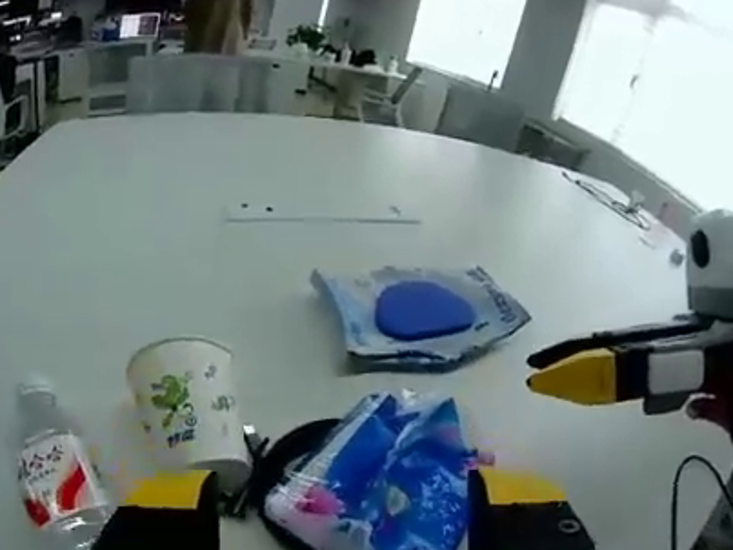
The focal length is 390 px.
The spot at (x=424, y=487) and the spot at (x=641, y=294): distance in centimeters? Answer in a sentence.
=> I'd say 67.7cm.
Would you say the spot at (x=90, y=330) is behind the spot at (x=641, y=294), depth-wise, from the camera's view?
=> No
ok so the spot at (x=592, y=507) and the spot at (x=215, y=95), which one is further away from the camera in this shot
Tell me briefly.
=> The spot at (x=215, y=95).
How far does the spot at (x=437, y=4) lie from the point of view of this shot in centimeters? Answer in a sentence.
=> The spot at (x=437, y=4) sits about 354.2cm away.
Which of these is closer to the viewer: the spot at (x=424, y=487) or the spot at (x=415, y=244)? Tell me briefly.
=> Should be the spot at (x=424, y=487).
